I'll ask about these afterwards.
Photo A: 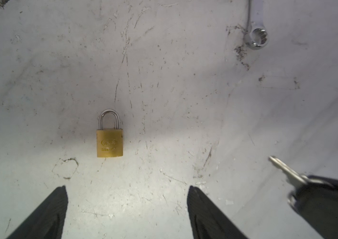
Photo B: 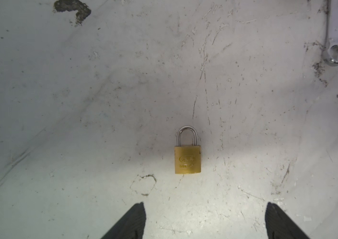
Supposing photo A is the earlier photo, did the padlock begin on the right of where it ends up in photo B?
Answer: no
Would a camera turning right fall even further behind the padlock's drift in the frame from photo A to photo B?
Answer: no
